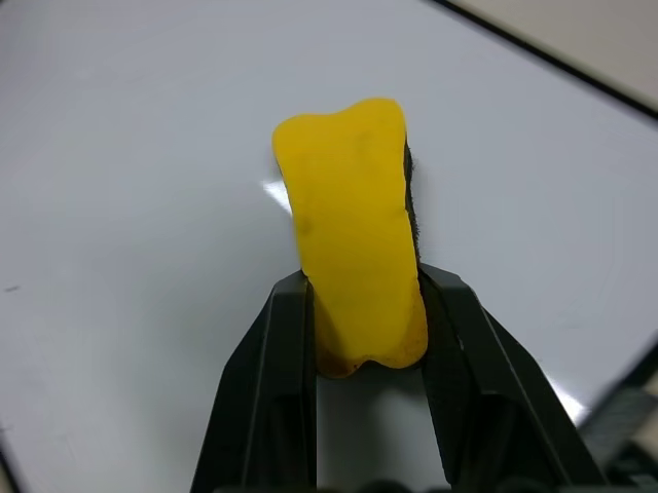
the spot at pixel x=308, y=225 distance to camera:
9.5 cm
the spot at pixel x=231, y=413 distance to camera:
6.1 cm
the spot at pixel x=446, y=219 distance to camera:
11.4 cm
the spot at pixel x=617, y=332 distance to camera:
9.8 cm
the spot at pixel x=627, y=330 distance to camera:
9.8 cm
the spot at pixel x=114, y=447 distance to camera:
11.2 cm
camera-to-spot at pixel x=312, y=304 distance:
8.7 cm
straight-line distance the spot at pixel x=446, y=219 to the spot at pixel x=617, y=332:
5.0 cm
